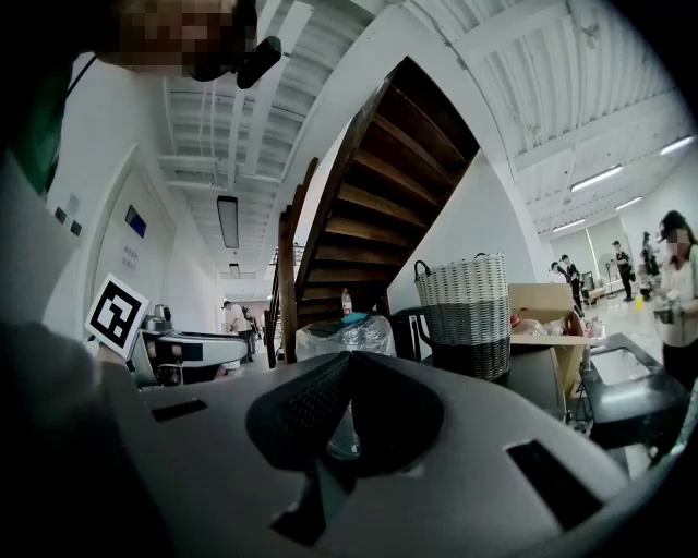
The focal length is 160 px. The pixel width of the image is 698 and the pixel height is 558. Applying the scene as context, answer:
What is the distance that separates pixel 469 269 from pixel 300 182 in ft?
5.331

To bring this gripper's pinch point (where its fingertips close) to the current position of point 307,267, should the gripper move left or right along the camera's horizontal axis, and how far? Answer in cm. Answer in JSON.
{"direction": "left", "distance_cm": 38.4}

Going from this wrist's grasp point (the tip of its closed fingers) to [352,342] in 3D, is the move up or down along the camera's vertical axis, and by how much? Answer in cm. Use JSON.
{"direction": "down", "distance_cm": 35.0}

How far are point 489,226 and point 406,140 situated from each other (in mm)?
1175

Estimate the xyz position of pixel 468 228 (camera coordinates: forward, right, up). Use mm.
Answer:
(1523, 1283, 498)

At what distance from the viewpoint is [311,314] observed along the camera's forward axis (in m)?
2.169

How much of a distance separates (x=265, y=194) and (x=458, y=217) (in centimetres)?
238.1

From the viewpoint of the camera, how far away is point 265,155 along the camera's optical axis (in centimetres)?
135.6

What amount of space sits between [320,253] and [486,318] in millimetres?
1327

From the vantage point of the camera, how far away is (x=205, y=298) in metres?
3.156

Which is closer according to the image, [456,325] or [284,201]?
[456,325]

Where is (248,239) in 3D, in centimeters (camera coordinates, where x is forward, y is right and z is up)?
(288.3, -198.6, 68.5)

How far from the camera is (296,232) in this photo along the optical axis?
71.40 inches

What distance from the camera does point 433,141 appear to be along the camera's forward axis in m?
1.121

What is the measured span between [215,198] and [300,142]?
1482mm

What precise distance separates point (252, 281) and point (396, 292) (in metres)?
4.789

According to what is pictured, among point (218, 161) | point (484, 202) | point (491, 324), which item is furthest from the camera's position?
point (484, 202)

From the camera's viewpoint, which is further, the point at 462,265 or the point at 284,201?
the point at 284,201

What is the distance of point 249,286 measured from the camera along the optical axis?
5.027 meters

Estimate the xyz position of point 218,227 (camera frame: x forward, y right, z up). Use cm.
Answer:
(228.4, -220.6, 79.2)

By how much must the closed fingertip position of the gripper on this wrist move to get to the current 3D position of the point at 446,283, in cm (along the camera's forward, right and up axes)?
(42.6, 34.9, 1.9)

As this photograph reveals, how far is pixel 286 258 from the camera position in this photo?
1.798m

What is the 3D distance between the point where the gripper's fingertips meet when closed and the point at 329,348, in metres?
0.897

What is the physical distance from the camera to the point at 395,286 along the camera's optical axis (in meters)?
2.375

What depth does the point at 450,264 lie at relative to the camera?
0.514 meters

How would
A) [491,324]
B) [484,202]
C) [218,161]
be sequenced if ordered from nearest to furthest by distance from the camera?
[491,324] < [218,161] < [484,202]
